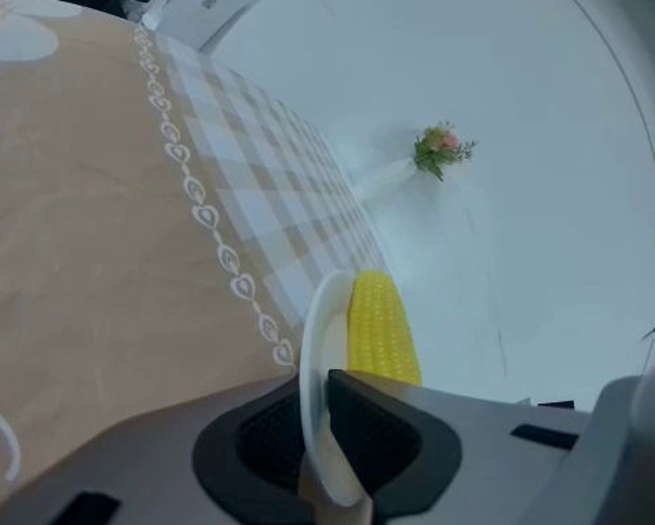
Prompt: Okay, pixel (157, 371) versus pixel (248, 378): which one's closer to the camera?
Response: Pixel (157, 371).

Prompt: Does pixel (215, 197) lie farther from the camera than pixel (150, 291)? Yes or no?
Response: Yes.

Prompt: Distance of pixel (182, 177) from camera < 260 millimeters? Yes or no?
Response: Yes.

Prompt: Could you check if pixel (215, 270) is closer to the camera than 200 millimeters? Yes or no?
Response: Yes.

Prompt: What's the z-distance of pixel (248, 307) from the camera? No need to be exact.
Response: 116 millimeters.

